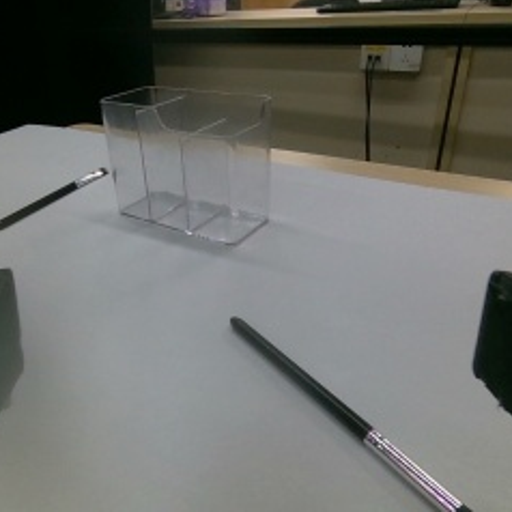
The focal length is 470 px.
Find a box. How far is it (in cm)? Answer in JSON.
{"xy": [186, 134], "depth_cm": 33.2}
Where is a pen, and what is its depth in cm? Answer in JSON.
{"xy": [384, 448], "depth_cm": 19.5}
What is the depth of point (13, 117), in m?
1.11
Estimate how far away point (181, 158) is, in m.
0.34
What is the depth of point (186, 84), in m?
1.76
